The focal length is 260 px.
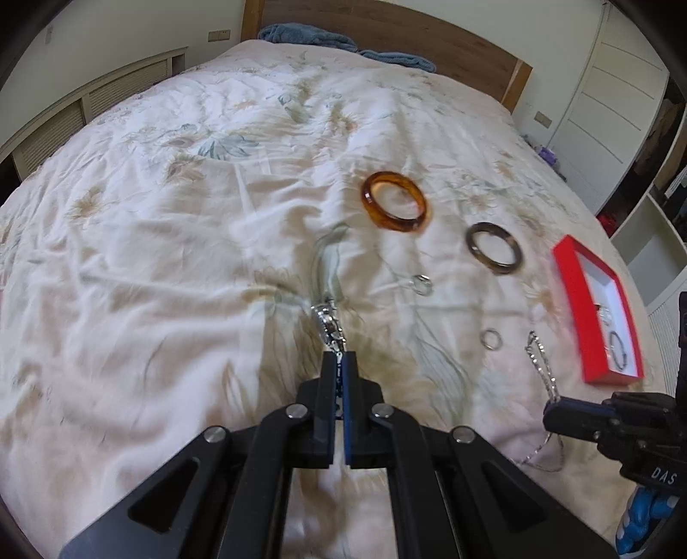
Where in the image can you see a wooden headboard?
(386,38)

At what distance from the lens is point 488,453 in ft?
0.178

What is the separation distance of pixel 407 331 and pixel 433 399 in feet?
0.178

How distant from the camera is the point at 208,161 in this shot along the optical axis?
8.88 inches

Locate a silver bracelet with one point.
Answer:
(328,323)

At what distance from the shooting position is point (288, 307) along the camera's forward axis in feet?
0.525

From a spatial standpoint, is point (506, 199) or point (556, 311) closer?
point (556, 311)

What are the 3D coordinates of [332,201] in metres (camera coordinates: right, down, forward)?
(-0.006, -0.077, 0.223)

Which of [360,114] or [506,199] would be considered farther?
[360,114]

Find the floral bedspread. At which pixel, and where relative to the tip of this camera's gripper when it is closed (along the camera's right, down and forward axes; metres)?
(171,257), offset (-0.121, -0.058, 0.031)

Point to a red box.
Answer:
(597, 310)

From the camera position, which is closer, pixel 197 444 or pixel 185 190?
pixel 197 444

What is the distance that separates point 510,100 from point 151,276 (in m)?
2.048

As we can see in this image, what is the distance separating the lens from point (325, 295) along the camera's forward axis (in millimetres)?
184

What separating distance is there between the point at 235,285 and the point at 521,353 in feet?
0.789

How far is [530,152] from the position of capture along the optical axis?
780mm

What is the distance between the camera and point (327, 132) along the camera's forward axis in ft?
1.115

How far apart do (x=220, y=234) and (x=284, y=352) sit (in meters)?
0.106

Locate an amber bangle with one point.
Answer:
[394,207]

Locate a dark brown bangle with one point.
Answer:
(493,247)

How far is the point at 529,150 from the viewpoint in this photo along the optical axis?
2.611 ft

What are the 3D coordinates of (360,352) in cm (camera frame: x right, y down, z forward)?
(1.3, 4.1, 16.9)

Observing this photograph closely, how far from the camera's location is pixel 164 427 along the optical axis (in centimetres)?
10.1
